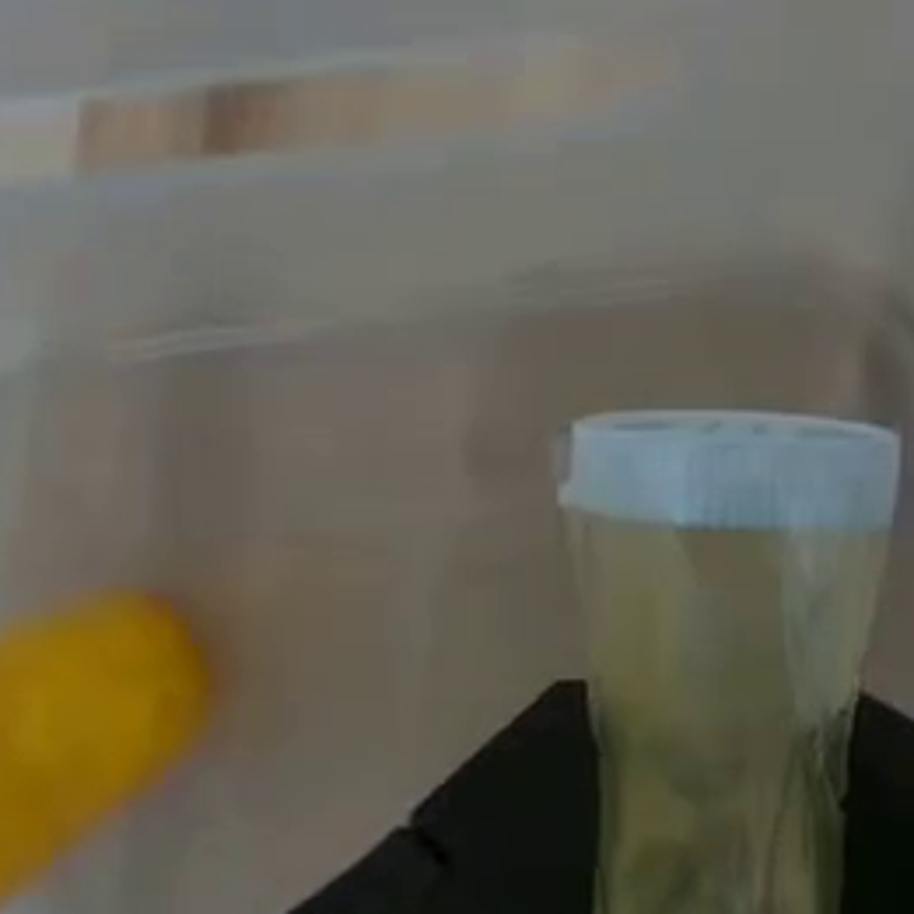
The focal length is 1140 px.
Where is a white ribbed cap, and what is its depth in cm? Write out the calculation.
Position in the image: (695, 471)
Endpoints: (569, 466), (898, 473)
Size in pixels = sqrt((898 - 569)^2 + (473 - 466)^2) = 329 px
Physical size ≈ 2.8 cm
Distance = focal length * physical size / size in pixels = 1140 * 2.8 / 329 = 9.7 cm
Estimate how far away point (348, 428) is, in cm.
13.1
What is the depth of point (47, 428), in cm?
13.1
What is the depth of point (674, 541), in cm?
8.9
